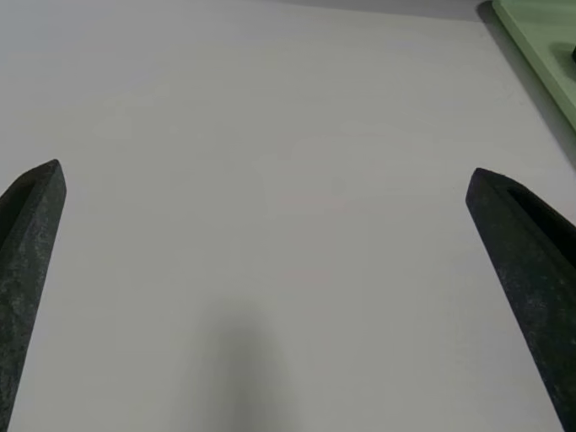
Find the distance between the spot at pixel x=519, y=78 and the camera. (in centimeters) about 37.3 cm
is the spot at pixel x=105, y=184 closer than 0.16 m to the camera no
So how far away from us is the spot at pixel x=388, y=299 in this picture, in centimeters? about 22.7 cm
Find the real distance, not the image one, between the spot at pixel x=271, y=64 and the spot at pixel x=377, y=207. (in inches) about 5.3 in
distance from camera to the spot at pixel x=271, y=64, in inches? about 13.6 in
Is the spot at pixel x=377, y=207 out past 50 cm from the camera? no
